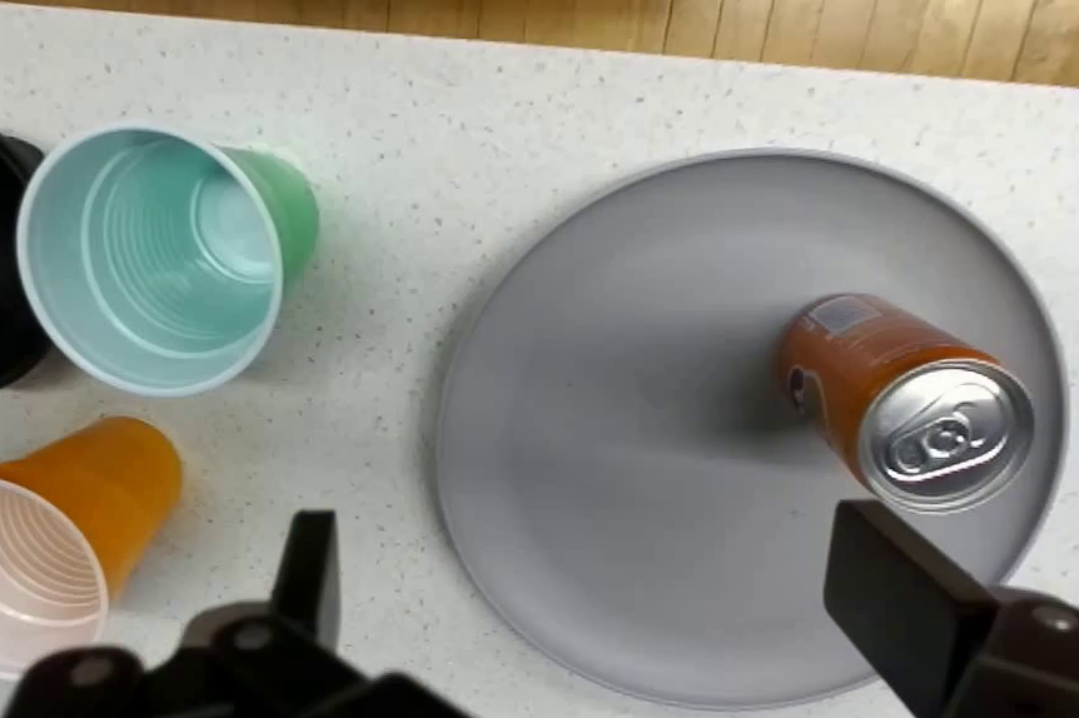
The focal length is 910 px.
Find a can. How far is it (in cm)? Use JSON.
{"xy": [913, 400], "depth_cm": 29.3}
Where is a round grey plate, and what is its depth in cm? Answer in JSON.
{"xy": [640, 484], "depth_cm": 42.9}
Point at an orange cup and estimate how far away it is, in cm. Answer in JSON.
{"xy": [18, 541], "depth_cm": 42.5}
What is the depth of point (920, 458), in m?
0.299
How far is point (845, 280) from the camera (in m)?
0.383
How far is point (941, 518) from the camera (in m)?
0.409
